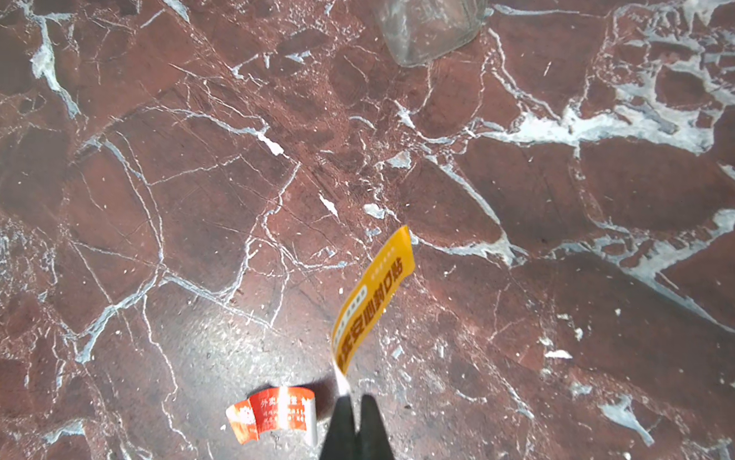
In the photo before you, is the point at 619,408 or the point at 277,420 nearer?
the point at 619,408

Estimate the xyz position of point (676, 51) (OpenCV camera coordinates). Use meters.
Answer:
(0.166, -0.090, 0.202)

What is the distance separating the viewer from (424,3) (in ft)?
0.736

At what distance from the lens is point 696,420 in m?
0.193

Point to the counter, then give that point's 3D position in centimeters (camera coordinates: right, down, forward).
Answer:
[637, 231], at (13.9, 0.0, 20.0)

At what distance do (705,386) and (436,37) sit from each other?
21.7 centimetres

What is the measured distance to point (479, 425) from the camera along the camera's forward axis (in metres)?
0.207

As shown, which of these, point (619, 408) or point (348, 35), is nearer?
point (619, 408)

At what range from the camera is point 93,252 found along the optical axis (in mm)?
250

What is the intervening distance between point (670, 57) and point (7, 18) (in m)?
0.462

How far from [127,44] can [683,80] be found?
13.78 inches

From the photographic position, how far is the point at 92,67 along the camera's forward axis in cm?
26.1

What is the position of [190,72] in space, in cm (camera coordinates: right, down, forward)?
(-12.2, -10.2, 24.7)

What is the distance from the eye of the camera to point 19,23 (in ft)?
0.899

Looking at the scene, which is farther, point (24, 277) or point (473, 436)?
point (24, 277)

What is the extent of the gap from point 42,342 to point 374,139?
0.258 meters

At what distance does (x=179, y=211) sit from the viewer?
0.242 metres

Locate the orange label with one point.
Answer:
[374,300]

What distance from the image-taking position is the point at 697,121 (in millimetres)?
199
